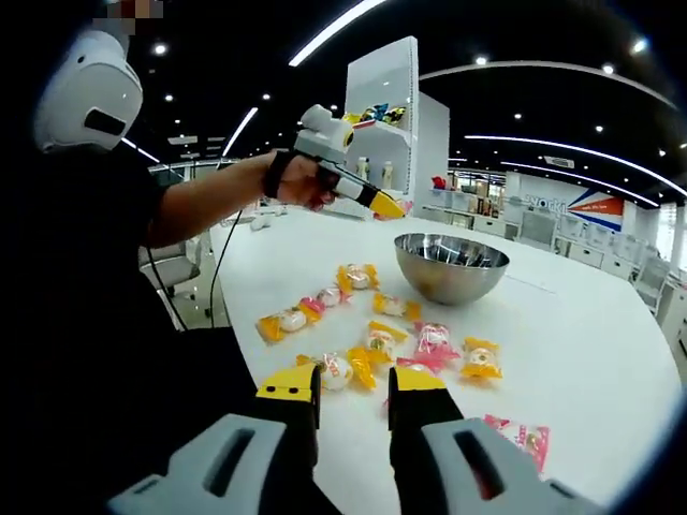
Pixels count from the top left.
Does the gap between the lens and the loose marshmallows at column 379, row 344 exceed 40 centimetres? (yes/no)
No

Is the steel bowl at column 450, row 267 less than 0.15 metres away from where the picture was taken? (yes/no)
No

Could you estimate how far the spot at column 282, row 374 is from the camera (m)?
The spot at column 282, row 374 sits about 0.086 metres away.

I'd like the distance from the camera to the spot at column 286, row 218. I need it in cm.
Depth: 114.7 centimetres.

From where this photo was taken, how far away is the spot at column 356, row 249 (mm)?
I'd say 634 millimetres.

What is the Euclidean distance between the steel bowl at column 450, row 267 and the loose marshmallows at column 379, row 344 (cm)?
Best guess: 13.1 centimetres.

